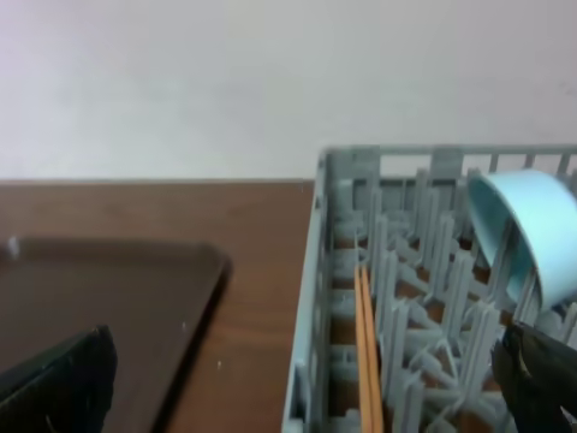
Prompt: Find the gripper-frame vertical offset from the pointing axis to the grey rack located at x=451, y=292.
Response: It's 10.0 cm down.

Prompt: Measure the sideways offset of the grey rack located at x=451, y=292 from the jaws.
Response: 11.1 cm right, roughly.

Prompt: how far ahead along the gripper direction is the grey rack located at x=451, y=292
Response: Approximately 16.6 cm.

